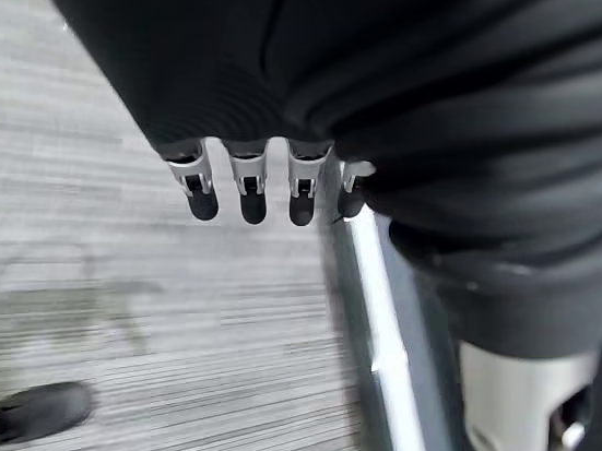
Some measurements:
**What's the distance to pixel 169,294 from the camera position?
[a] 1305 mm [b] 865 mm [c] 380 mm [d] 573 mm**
d

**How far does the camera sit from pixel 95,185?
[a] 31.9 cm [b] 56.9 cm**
b

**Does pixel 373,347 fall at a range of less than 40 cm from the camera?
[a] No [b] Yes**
a

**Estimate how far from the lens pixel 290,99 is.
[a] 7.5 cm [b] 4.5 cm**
a

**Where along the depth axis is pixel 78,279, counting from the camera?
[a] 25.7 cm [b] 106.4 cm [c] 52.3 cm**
c

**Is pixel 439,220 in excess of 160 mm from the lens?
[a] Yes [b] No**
b

